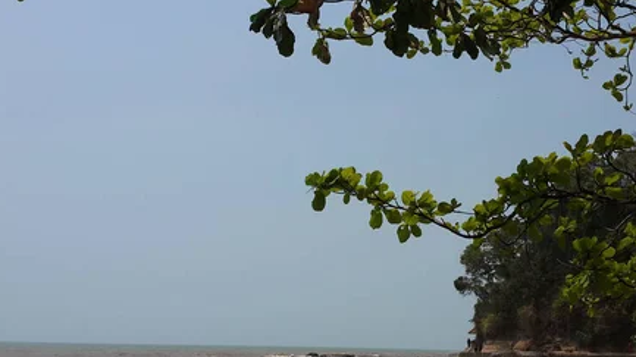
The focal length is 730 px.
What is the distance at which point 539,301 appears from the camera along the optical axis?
1836 inches

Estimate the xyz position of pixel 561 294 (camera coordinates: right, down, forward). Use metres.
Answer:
(1.09, 0.52, 3.18)

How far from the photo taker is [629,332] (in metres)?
41.1

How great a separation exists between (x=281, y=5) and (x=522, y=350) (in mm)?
47161

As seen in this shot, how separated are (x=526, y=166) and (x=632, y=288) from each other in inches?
42.9

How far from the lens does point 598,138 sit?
2703 millimetres

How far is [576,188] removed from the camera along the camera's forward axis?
9.15ft

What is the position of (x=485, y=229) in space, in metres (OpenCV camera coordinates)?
(0.62, 0.19, 2.65)

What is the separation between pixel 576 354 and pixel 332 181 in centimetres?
4095

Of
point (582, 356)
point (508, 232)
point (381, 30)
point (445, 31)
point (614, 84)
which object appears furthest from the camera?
point (582, 356)

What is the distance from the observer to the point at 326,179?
261 cm

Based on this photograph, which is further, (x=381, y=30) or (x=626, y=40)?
(x=626, y=40)

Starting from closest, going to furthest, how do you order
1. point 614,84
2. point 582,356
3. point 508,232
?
1. point 508,232
2. point 614,84
3. point 582,356

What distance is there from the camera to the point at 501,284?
161 ft

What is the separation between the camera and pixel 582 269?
2.87 metres

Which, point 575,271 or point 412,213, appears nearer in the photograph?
point 412,213

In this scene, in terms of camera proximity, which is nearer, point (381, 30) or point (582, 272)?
point (381, 30)

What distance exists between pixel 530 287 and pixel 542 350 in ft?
13.7

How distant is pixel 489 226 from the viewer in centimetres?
264

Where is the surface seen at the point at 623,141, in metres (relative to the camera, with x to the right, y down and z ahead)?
(1.17, -0.14, 2.72)

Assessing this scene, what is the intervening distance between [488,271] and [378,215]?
50.0 metres

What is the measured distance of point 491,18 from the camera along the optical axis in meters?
3.48

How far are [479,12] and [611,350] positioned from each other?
42.4m
